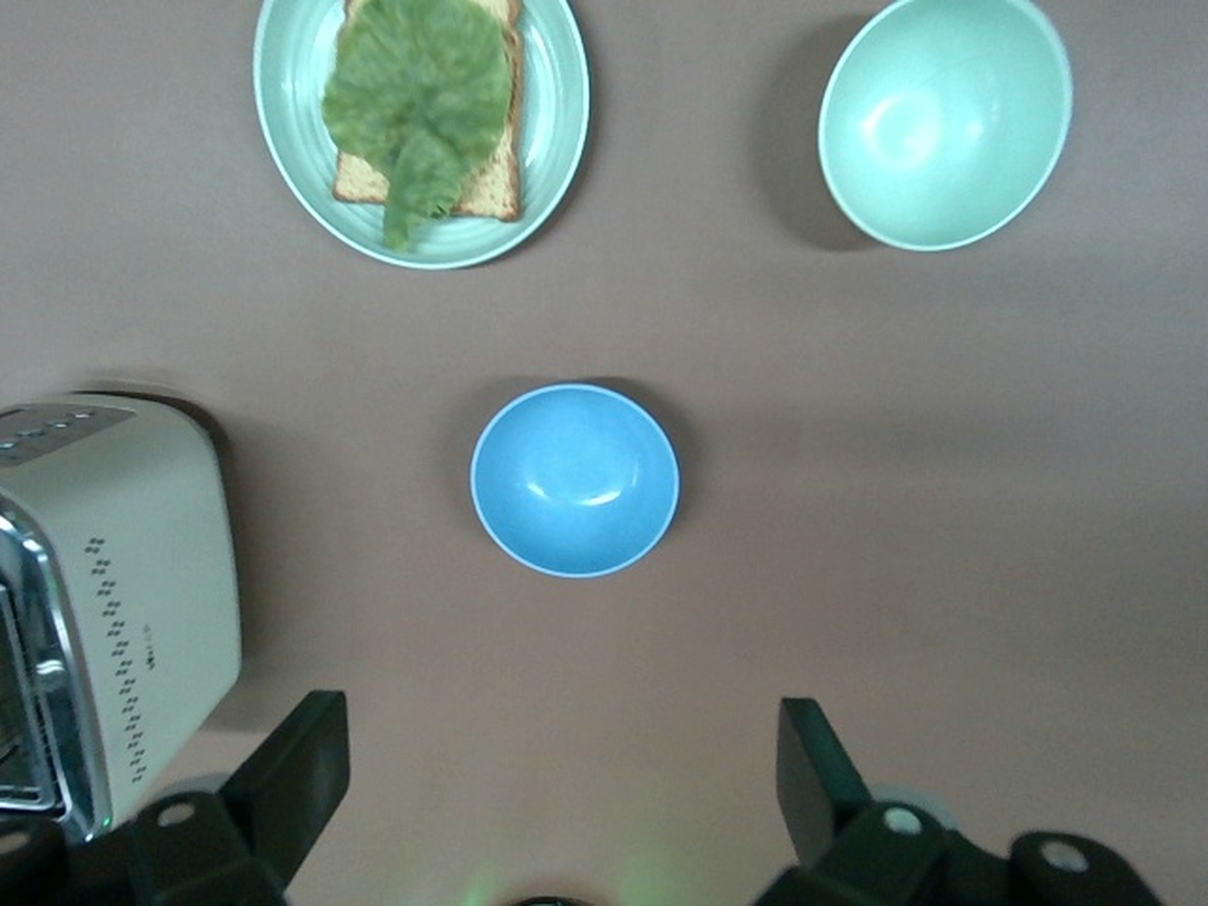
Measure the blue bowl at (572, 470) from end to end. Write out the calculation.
Real size ≈ 13.7 cm
Endpoints: (470, 480), (678, 480)
Size in pixels = 678 − 470 = 208 px
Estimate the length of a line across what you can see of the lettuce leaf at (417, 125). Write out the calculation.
Real size ≈ 10.5 cm
Endpoints: (327, 125), (504, 125)
Size in pixels = 504 − 327 = 177 px
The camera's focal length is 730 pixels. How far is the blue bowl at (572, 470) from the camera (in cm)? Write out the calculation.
Depth = focal length × real size / size in pixels = 730 × 13.7 / 208 = 48.1 cm
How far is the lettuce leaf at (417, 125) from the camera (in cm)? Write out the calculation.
Depth = focal length × real size / size in pixels = 730 × 10.5 / 177 = 43.3 cm
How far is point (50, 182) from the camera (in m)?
0.478
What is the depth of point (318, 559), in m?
0.564
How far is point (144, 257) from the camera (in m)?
0.492
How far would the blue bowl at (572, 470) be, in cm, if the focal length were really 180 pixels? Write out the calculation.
Depth = focal length × real size / size in pixels = 180 × 13.7 / 208 = 11.9 cm
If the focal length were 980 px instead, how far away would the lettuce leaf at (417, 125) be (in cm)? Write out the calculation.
Depth = focal length × real size / size in pixels = 980 × 10.5 / 177 = 58.1 cm
